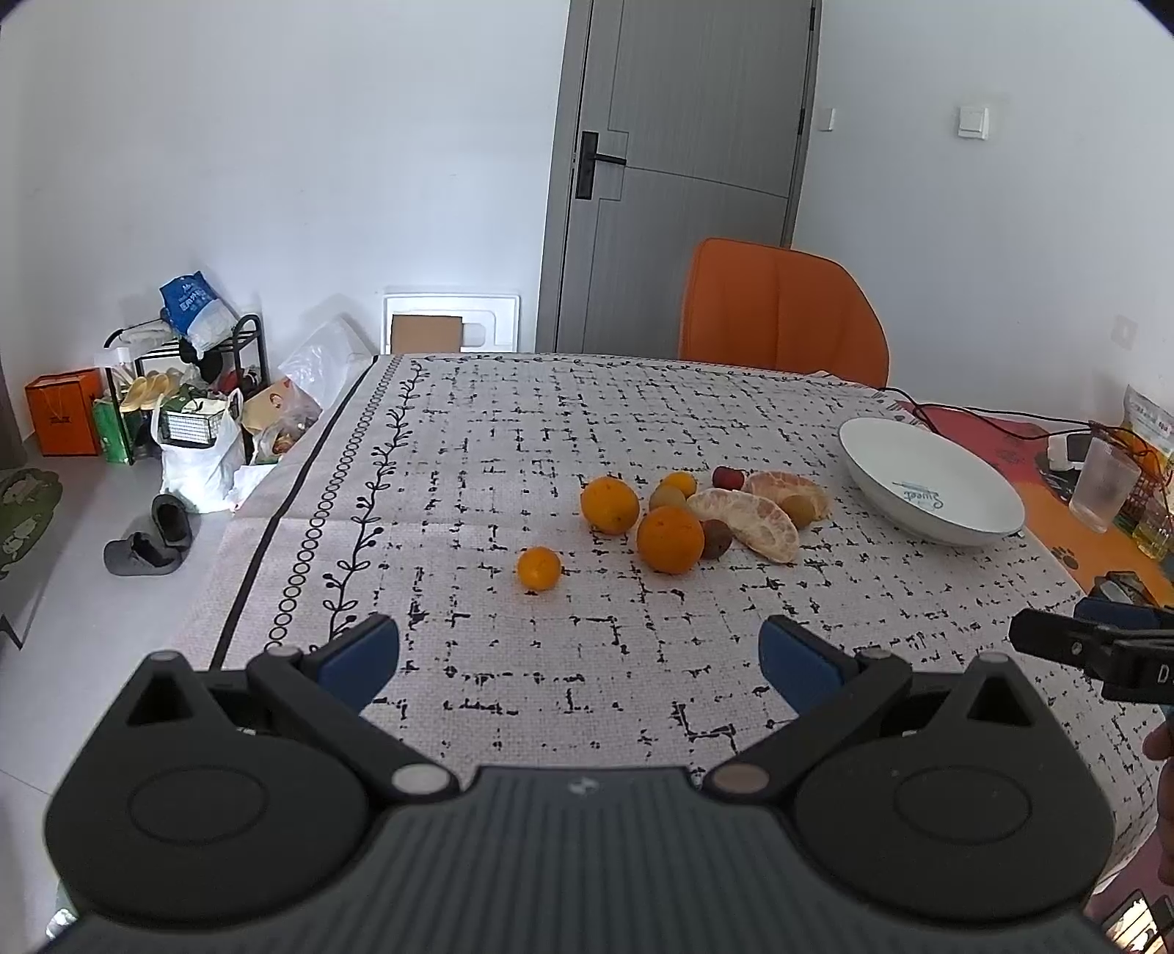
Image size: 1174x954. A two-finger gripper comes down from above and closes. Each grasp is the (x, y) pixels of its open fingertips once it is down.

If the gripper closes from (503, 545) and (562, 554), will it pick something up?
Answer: No

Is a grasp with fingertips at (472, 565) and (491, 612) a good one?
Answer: No

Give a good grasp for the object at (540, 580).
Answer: [[513, 549], [566, 605]]

